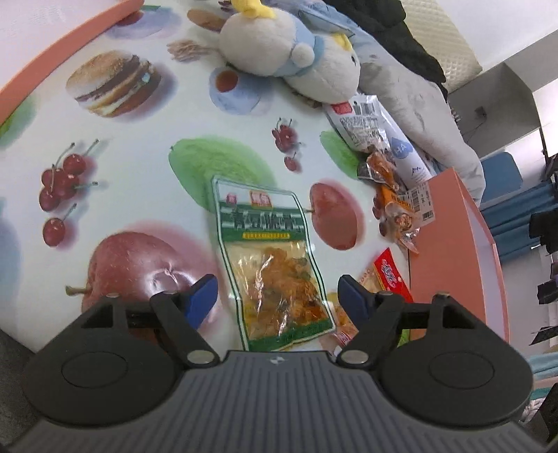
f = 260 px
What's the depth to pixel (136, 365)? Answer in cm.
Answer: 5.1 cm
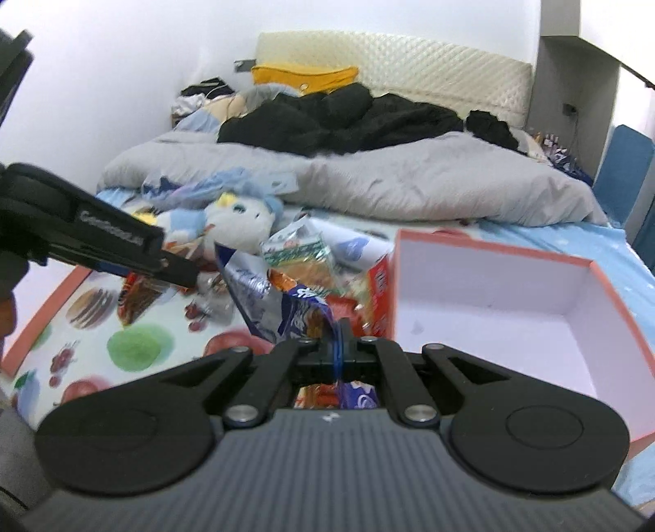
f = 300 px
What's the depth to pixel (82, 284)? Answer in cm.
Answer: 41.5 cm
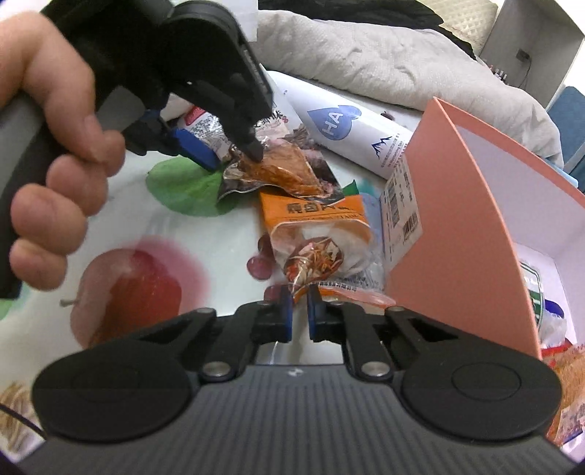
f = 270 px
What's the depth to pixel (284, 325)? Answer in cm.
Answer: 9.0 cm
